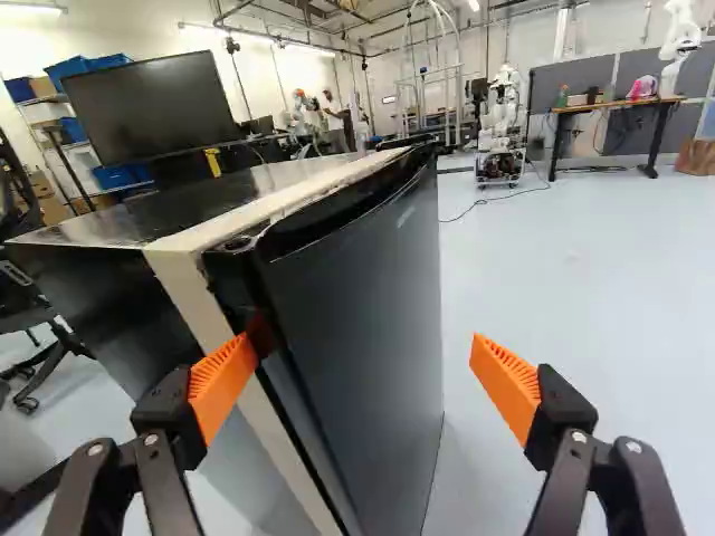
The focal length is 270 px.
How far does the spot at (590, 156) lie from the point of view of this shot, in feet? Estimated at 10.4 ft.
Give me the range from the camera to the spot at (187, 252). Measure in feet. 0.5 ft, roughly.
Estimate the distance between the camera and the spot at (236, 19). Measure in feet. The depth is 17.3 ft.
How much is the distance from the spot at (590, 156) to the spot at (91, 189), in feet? ~20.3 ft
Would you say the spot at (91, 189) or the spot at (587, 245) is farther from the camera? The spot at (91, 189), by depth.
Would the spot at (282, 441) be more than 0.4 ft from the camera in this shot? Yes
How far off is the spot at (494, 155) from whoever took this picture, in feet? Approximately 9.9 ft.
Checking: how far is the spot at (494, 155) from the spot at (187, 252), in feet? It's about 11.6 ft.
